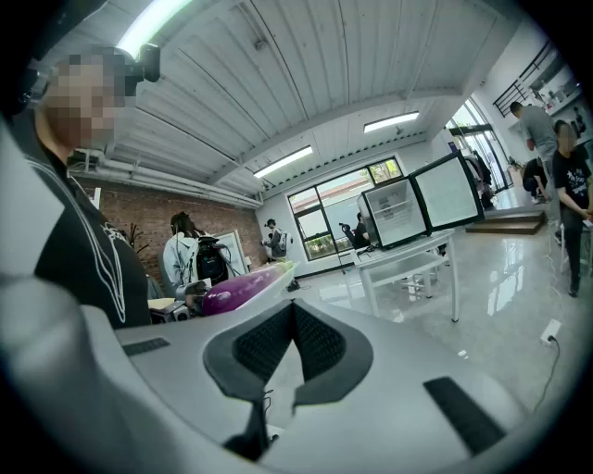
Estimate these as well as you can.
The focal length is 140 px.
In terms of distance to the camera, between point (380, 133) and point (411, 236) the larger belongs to point (380, 133).
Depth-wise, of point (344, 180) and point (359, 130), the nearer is point (359, 130).
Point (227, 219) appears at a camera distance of 3.19 m.
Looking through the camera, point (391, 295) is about 1.54 m away.
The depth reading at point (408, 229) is 1.04 m.
